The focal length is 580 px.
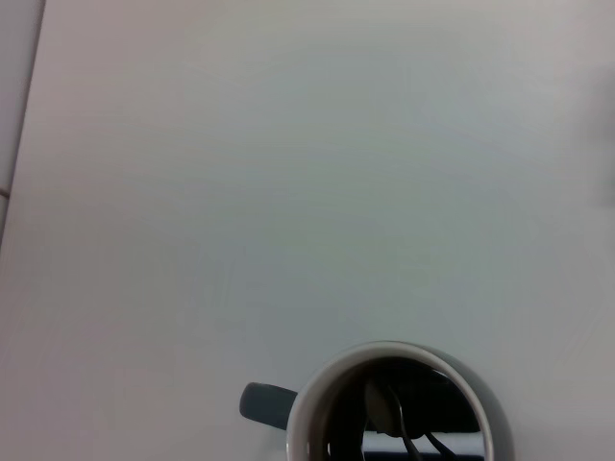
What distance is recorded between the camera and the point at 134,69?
0.450m

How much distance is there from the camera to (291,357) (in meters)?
0.337

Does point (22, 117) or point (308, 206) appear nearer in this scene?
point (308, 206)

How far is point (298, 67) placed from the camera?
0.402 metres

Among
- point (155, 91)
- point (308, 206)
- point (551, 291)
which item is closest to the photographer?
point (551, 291)

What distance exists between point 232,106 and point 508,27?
185mm

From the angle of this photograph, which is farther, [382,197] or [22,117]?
[22,117]

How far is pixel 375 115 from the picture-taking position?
0.371m

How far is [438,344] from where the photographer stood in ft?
1.030

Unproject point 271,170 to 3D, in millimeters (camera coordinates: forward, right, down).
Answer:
(382, -19, -41)

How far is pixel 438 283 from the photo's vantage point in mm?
324

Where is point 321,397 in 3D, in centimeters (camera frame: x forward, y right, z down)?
(25.4, 0.9, 7.1)

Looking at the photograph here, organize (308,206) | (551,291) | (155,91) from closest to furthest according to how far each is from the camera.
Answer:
(551,291)
(308,206)
(155,91)

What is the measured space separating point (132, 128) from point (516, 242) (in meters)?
0.278

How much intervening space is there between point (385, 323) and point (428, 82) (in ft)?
0.504

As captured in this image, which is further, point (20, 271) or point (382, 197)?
point (20, 271)

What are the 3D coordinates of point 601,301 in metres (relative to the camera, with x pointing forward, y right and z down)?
(0.296, 0.150, 0.034)

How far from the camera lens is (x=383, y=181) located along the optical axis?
355 mm

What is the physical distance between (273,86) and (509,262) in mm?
196

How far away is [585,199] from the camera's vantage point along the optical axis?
0.314 m

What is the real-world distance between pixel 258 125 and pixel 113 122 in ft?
0.389

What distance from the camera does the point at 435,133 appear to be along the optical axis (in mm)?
354

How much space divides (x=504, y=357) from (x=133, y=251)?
0.797ft
